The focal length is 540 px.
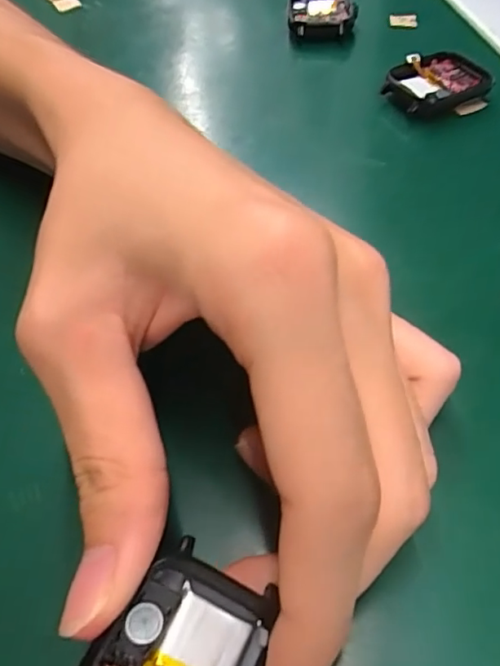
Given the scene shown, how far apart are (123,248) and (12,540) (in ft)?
0.285

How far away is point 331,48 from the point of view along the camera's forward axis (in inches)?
12.28

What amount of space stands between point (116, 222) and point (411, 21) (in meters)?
0.276

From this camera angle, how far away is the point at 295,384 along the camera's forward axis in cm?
9.9

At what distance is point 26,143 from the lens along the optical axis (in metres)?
0.197

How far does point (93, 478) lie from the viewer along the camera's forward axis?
11.3 centimetres

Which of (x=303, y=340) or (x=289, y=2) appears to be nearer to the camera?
(x=303, y=340)

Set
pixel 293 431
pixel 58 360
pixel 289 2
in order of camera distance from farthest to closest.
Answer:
pixel 289 2 > pixel 58 360 > pixel 293 431

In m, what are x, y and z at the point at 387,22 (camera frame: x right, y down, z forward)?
(0.083, -0.188, 0.329)

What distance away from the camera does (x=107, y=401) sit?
0.386ft

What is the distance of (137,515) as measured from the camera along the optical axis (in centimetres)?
10.8

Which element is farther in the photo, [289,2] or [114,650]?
[289,2]

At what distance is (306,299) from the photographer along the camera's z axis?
100 mm

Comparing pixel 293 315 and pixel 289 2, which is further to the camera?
pixel 289 2

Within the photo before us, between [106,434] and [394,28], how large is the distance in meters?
0.309

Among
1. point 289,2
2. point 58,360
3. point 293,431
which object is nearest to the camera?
point 293,431

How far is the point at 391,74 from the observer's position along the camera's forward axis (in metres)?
0.262

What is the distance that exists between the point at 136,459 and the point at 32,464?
2.46 inches

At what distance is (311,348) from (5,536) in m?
0.106

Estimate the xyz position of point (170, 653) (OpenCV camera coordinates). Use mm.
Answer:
(-16, 64, 109)

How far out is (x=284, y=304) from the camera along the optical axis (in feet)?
0.328

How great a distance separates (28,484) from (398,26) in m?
0.316

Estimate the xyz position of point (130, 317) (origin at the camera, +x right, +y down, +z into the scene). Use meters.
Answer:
(-0.027, -0.003, 0.126)
